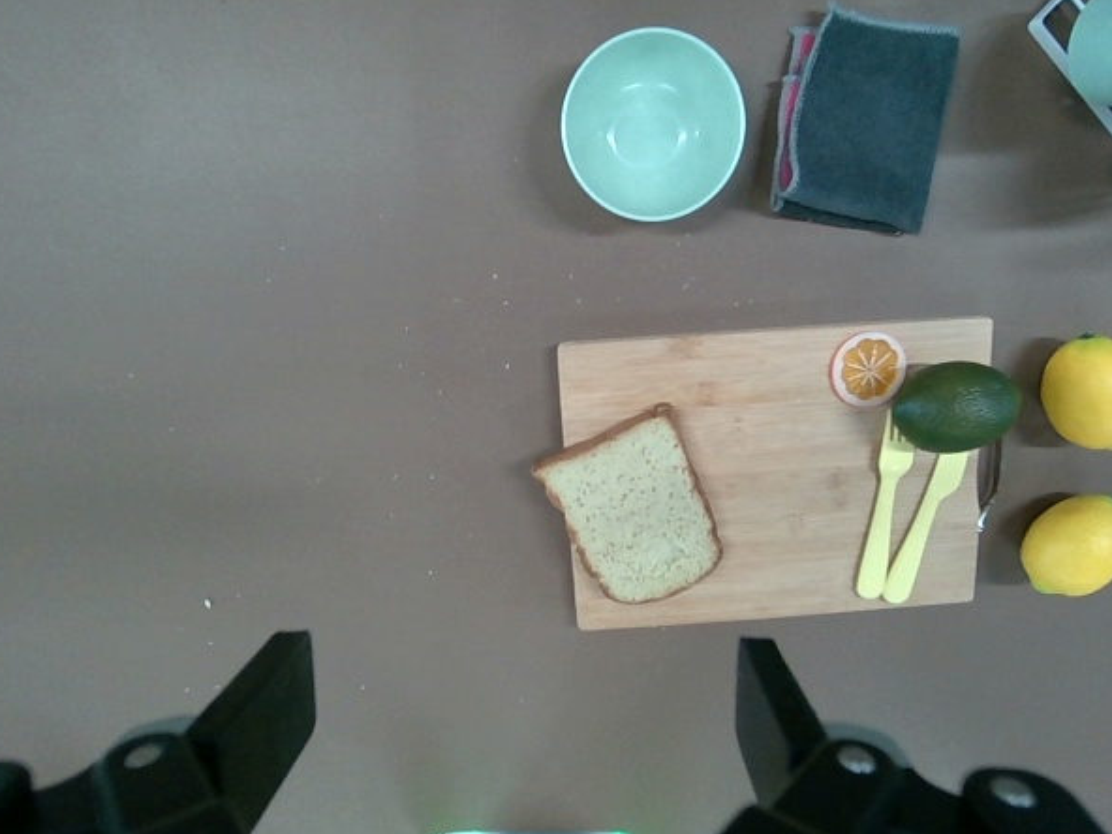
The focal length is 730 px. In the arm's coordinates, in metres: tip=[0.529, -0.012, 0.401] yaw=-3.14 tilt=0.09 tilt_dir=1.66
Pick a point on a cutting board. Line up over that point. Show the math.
Cutting board: at (784, 387)
Going straight down, the gripper lands at: (556, 365)
Gap right in the picture: about 0.172 m
Gap up in the picture: about -0.018 m
Picture right, in the arm's axes = (cos(yaw), sin(yaw)) = (cos(-3.14), sin(-3.14)) = (-1.000, -0.002)
Picture up, in the arm's axes = (-sin(yaw), cos(yaw)) = (0.002, -1.000)
Move = gap right * picture right + gap up * picture up = 0.172 * (-1.000, -0.002) + (-0.018) * (0.002, -1.000) = (-0.172, 0.018) m
New position = tip + move = (0.529, -0.012) + (-0.172, 0.018) = (0.357, 0.006) m
Distance to move = sqrt((-0.172)^2 + 0.018^2) = 0.173 m
Lined up before moving (within 0.02 m)? 0.173 >= 0.02, so no
